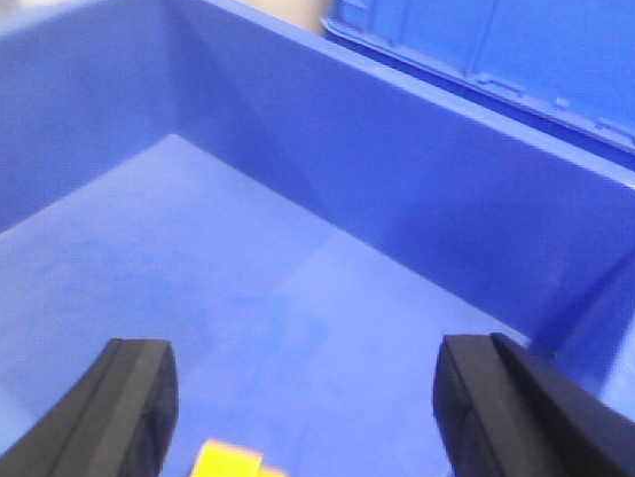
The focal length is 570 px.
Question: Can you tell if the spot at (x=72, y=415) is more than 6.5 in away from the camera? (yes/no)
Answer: no

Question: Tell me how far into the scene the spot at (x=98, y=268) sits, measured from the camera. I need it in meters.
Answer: Looks like 0.489 m.

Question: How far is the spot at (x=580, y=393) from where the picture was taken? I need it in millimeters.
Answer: 89 mm.

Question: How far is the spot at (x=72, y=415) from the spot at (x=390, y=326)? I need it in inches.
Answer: The distance is about 16.0 in.

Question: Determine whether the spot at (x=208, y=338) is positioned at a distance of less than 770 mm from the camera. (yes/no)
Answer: yes

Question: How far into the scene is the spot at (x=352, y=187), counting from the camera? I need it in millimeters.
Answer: About 500 mm.

